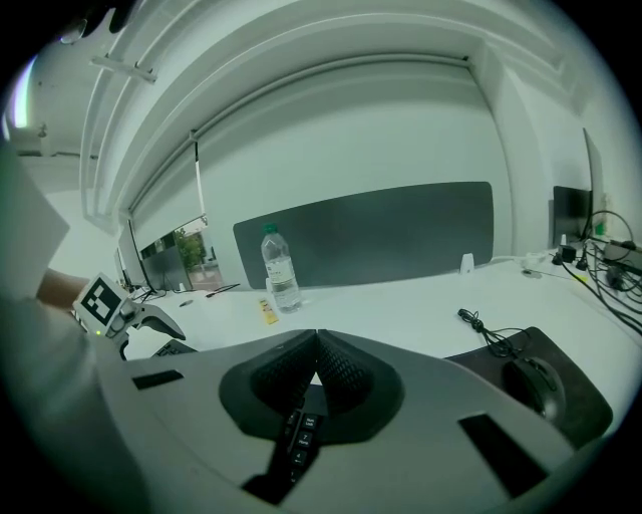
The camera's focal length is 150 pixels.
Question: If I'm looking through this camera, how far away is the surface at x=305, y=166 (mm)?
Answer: 626mm, roughly.

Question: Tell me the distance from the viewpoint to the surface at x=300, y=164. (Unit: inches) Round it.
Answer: I'd estimate 25in.

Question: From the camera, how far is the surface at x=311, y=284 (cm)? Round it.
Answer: 46cm, roughly.

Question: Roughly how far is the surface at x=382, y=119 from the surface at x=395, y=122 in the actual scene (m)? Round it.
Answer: 0.06m

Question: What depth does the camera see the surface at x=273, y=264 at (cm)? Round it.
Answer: The surface at x=273, y=264 sits about 33cm away.

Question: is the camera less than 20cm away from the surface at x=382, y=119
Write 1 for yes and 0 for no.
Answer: 0

